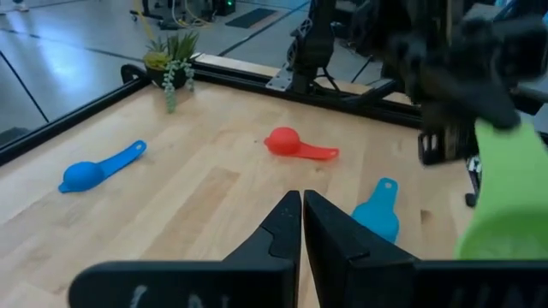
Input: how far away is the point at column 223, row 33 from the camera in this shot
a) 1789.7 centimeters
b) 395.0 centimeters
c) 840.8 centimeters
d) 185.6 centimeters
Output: b
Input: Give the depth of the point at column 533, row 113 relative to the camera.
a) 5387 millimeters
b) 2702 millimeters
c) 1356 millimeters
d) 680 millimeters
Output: d
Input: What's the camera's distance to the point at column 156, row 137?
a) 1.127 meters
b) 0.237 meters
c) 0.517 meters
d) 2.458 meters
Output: c
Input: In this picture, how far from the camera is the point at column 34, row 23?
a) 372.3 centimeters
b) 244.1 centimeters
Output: a
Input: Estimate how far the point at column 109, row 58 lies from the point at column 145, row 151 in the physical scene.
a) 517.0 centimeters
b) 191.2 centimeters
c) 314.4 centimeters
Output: c
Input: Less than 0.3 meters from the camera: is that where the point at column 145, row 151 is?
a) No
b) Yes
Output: a
